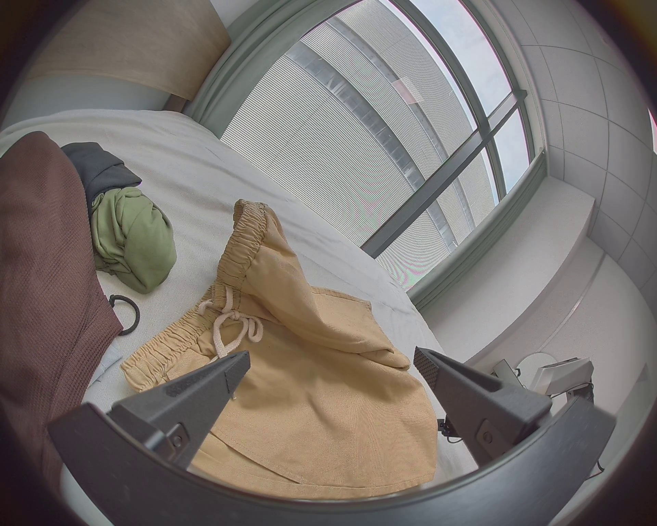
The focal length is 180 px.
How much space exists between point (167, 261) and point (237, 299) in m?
0.092

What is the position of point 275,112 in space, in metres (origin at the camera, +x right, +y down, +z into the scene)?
(-0.307, -0.888, 0.826)

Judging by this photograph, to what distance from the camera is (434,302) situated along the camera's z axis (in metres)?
1.842

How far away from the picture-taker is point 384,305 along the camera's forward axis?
681 mm

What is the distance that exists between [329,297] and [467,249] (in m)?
1.850

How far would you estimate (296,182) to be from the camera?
1.108m

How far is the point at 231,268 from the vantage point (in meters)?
0.160

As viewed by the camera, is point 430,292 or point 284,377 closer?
point 284,377

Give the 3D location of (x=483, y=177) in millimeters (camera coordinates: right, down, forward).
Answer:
(1538, -843, 1298)

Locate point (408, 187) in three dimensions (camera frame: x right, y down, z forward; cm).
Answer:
(66.3, -62.2, 131.9)

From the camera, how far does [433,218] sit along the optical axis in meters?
1.416

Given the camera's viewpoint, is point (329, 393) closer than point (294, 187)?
Yes

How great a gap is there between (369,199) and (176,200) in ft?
4.190

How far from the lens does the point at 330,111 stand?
2.917ft

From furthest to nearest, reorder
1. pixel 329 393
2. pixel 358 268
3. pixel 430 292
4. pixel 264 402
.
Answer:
pixel 430 292 > pixel 358 268 > pixel 329 393 > pixel 264 402

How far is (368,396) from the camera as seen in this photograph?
253mm

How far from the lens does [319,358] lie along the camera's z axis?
228 millimetres

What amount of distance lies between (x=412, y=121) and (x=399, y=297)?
1261 mm

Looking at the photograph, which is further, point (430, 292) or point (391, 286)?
point (430, 292)

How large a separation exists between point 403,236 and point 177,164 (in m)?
1.526

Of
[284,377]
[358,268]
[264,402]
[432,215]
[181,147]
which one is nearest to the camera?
[264,402]

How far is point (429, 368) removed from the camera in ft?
0.245

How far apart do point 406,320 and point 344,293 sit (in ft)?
1.627
